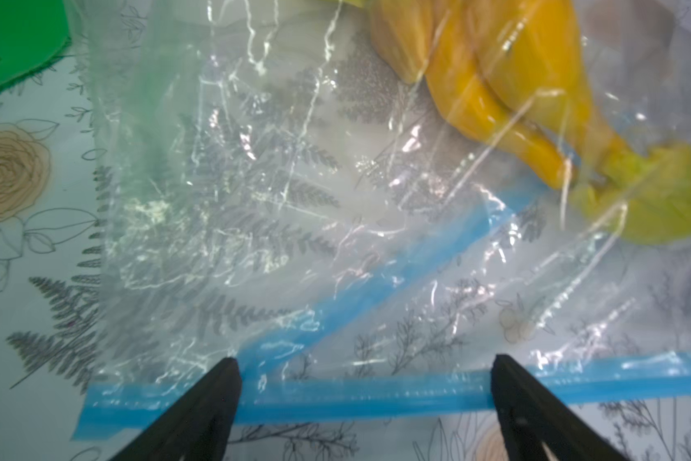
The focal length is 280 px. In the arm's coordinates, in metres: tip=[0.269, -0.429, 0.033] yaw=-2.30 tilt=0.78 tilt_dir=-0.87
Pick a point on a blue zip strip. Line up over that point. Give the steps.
Blue zip strip: at (368, 390)
Going straight down, the gripper lands at: (356, 359)
Error right in the picture ≈ 0.005 m
Error up in the picture ≈ -0.010 m
Picture right, in the arm's axes = (cos(yaw), sin(yaw)) = (cos(-2.30), sin(-2.30)) = (-0.666, -0.746)
Picture up, in the arm's axes = (-sin(yaw), cos(yaw)) = (0.746, -0.666)
Move = error right * picture right + error up * picture up = 0.005 * (-0.666, -0.746) + (-0.010) * (0.746, -0.666) = (-0.011, 0.003) m
New position = tip + move = (0.269, -0.429) + (-0.011, 0.003) = (0.258, -0.426) m
Distance to move = sqrt((-0.011)^2 + 0.003^2) = 0.011 m
Lined up before the move (within 0.02 m)? 0.011 < 0.02, so yes
